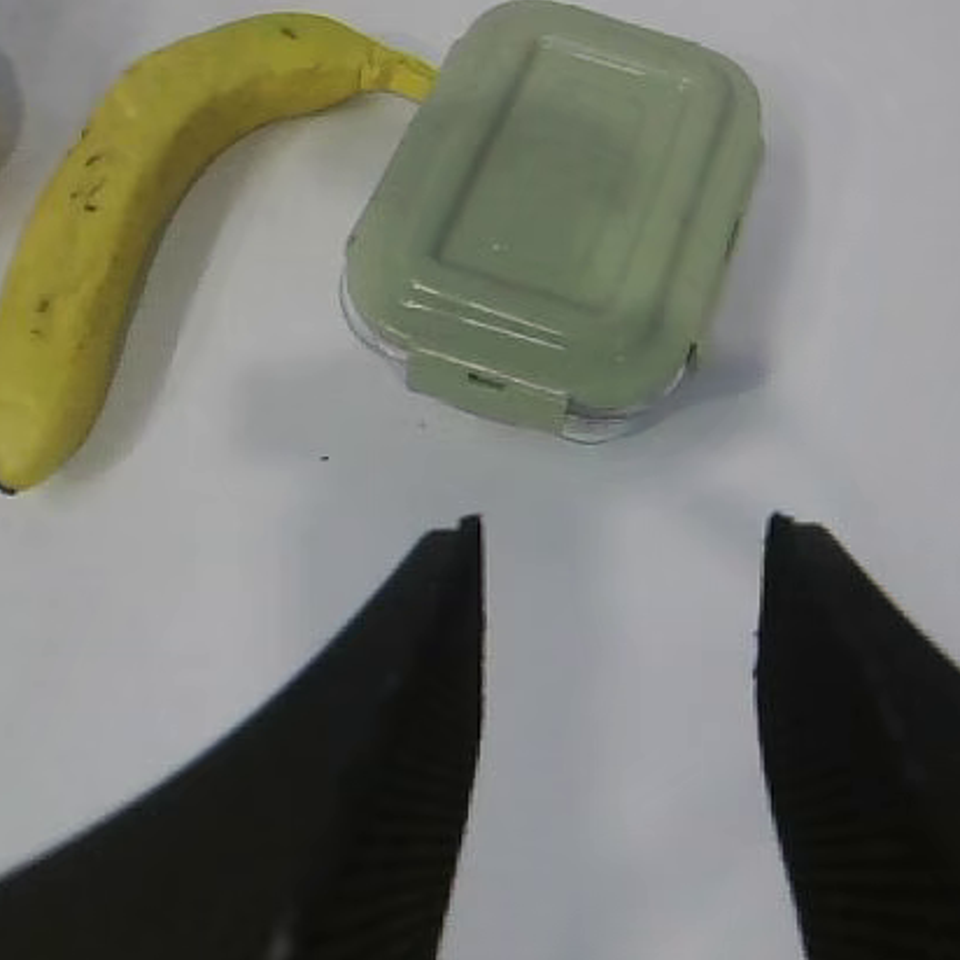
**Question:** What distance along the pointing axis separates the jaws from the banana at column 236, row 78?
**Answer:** 28.3 centimeters

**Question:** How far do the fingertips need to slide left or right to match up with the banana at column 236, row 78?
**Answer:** left: 12.0 centimeters

